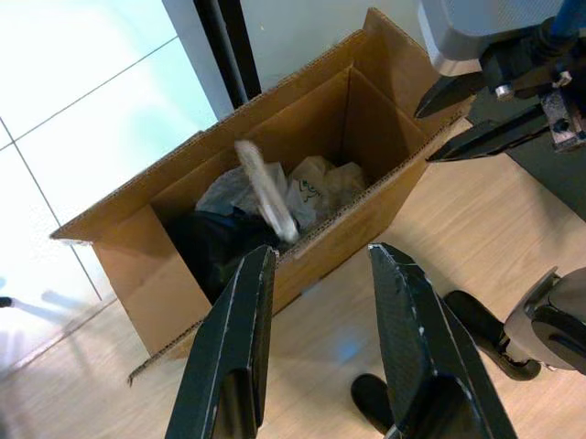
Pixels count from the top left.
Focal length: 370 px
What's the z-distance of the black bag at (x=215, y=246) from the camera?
50.2 cm
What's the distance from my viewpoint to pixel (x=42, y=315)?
74.0 cm
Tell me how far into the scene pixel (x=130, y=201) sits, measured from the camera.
43.3 cm
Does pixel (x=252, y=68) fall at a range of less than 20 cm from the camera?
no
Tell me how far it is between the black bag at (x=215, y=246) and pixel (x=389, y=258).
42.9 cm
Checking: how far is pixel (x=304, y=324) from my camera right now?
71.3 cm
